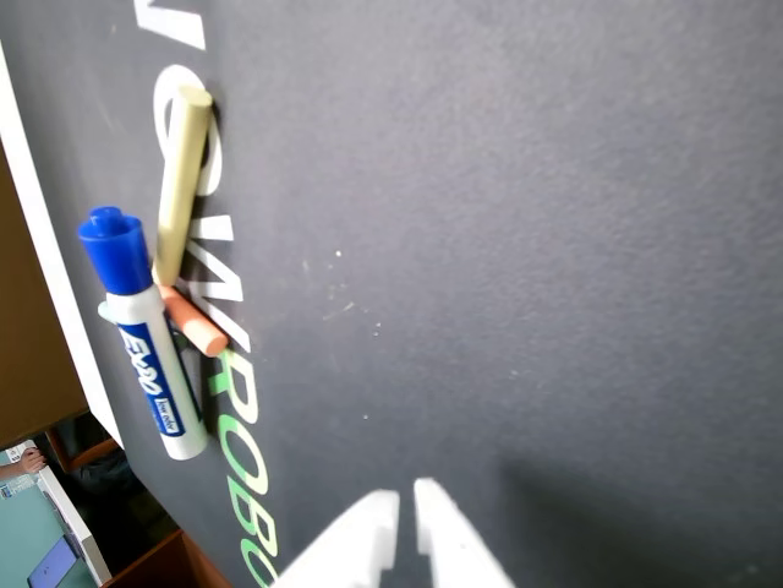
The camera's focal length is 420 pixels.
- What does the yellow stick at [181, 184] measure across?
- 1.0 centimeters
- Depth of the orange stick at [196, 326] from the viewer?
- 16.0 centimeters
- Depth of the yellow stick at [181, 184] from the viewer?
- 13.2 centimeters
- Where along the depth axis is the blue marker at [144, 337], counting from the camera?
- 15.6 centimeters
